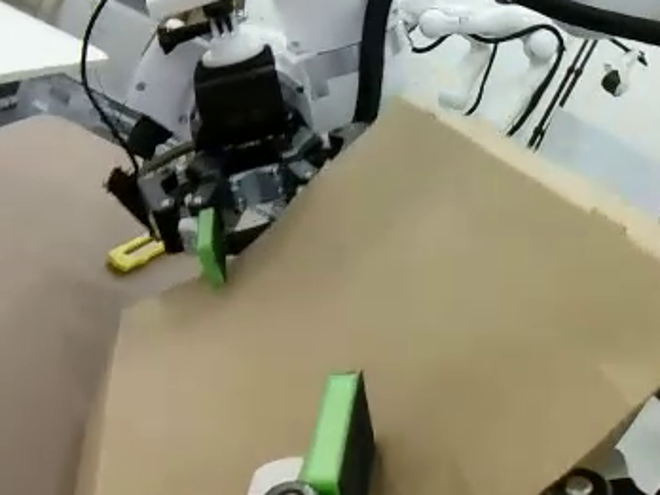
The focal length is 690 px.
the spot at column 586, row 173 distance from viewpoint: 96.7 inches
dist the spot at column 50, row 380 to the spot at column 105, row 29: 137.1 inches
measured depth of the spot at column 50, row 380: 15.3 inches
the spot at column 158, row 120 depth value: 18.5 inches
depth at the spot at column 194, row 175: 15.5 inches
far object the spot at column 105, row 29 vs the spot at column 556, row 55: the spot at column 105, row 29
distance camera to the spot at column 228, row 38: 16.6 inches
